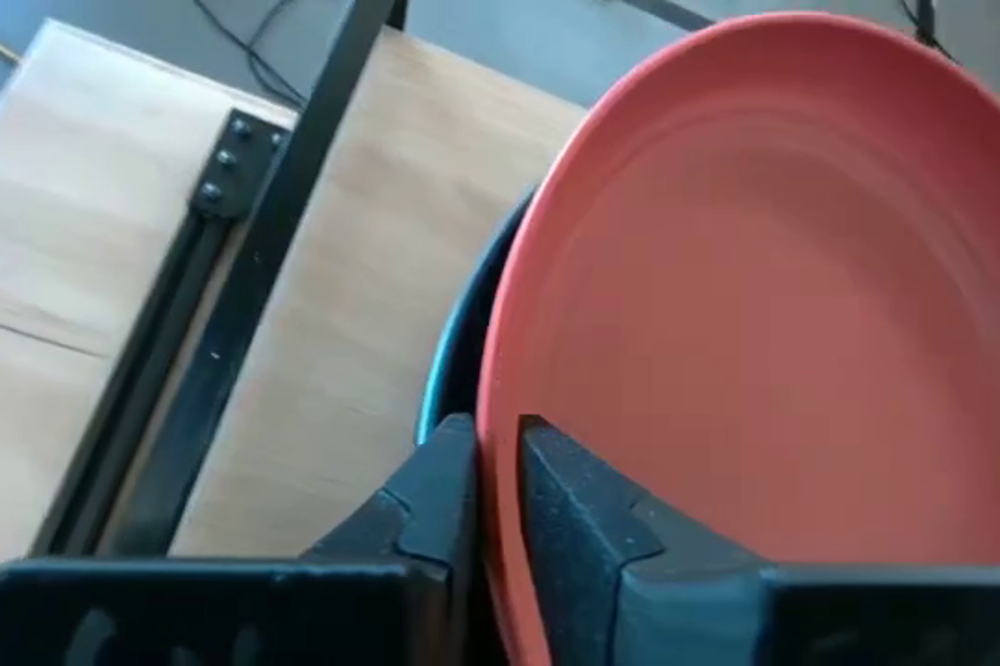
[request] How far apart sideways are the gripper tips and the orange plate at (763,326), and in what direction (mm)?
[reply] Roughly 70 mm right for the orange plate at (763,326).
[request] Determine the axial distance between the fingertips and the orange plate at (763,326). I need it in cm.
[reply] Still 4.7 cm.
